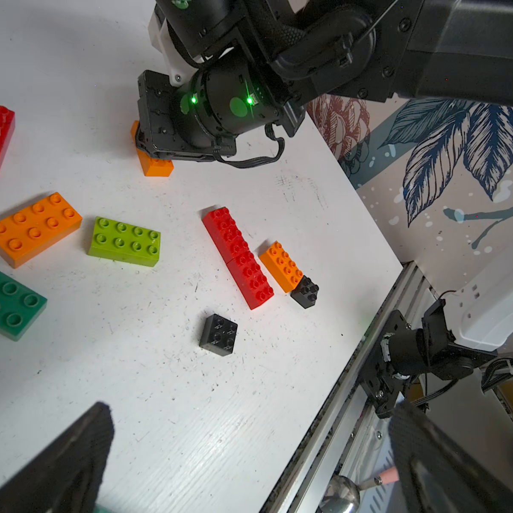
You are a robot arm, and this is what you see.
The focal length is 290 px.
Operator: Making a two-panel strip of the black square lego at (219, 328) and the orange brick at (39, 225) arranged as they are in the photo, which panel goes on the right, the orange brick at (39, 225) or the black square lego at (219, 328)?
Robot: The black square lego
Operator: Would the claim 'the black square lego at (219, 328) sits to the left of the orange brick at (39, 225) from the camera's view' be a mistake?
Robot: Yes
Operator: If you swept your eyes up from the bottom edge of the picture, which of the orange brick at (39, 225) or the black square lego at (219, 328) would you come to first?
Robot: The black square lego
